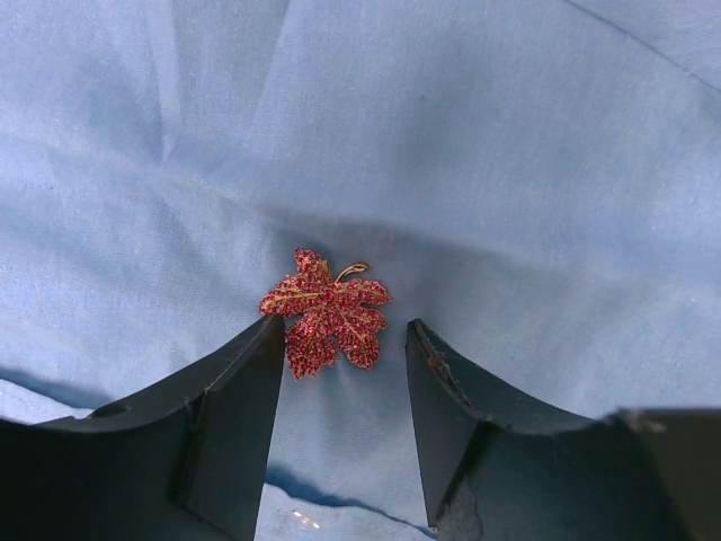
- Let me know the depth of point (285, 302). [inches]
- 5.8 in
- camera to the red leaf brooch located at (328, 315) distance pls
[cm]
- 14.7 cm
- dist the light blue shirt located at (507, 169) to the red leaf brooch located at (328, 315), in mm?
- 72 mm
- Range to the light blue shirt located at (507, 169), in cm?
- 13.1 cm
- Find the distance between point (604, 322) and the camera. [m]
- 0.140 m
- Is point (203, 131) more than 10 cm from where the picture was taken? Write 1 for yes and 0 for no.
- 1
